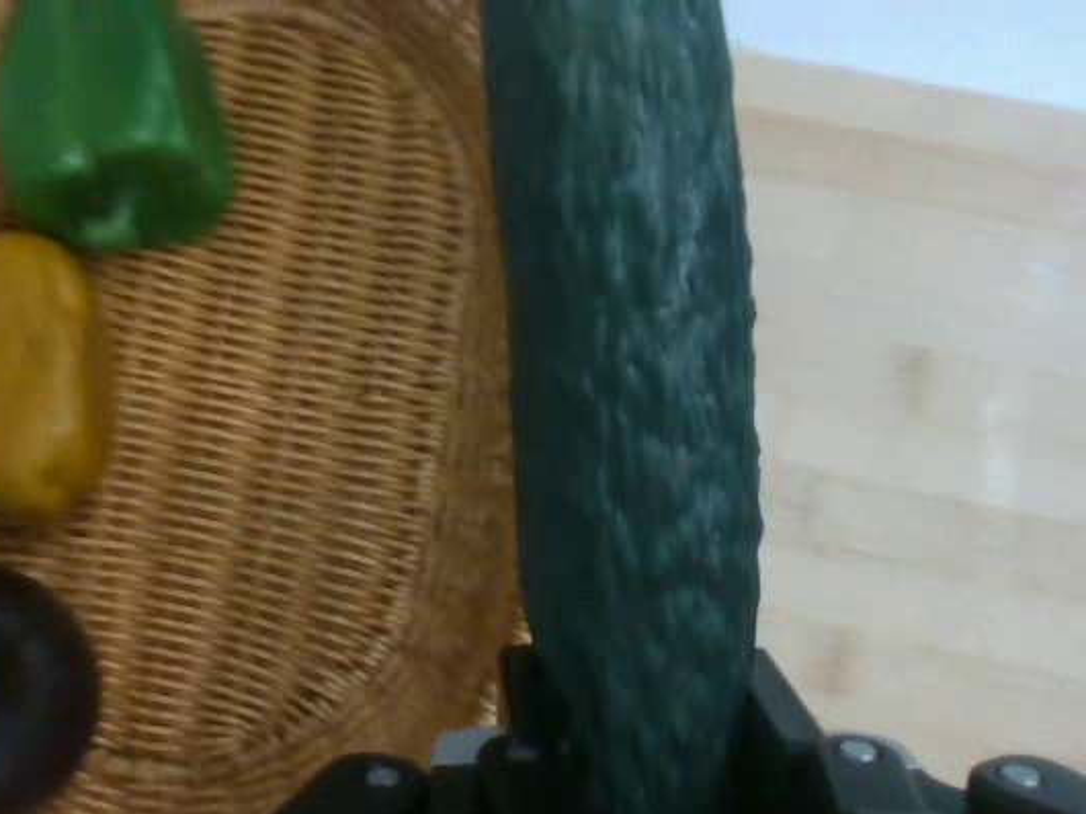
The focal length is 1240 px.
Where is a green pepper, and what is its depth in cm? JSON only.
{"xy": [101, 113], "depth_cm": 37.6}
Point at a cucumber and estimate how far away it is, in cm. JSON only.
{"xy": [628, 409], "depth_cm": 14.3}
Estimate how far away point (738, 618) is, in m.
0.15
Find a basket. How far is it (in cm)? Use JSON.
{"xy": [306, 470], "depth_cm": 42.4}
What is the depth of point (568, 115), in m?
0.14
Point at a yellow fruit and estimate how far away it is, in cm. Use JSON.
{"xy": [23, 368], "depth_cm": 38.2}
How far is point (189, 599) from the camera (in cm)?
41.9
